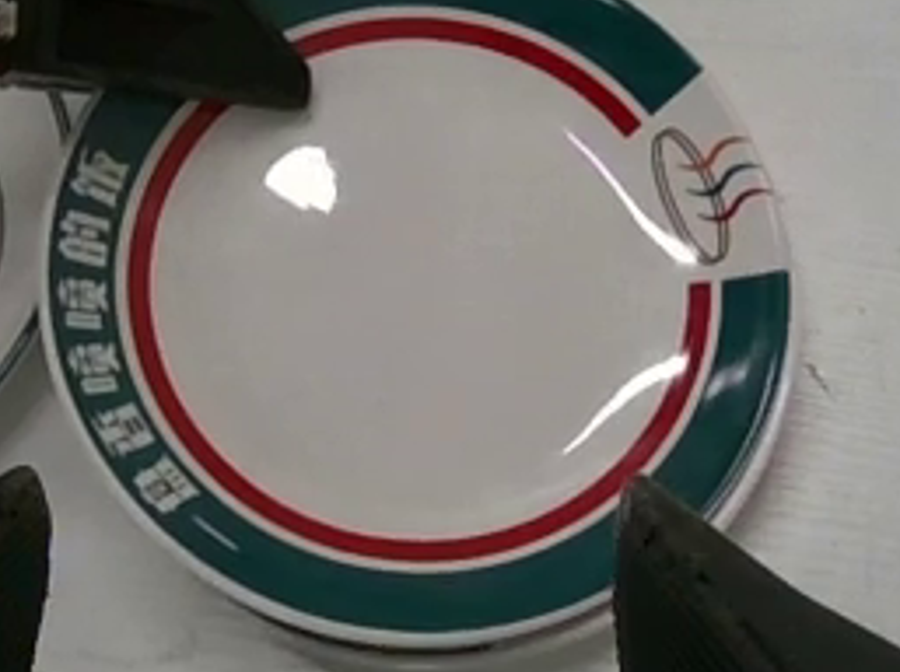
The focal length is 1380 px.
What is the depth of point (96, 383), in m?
0.39
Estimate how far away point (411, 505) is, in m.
0.38
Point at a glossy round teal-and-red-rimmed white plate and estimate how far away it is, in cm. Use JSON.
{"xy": [376, 337], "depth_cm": 40.1}
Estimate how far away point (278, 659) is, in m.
0.39
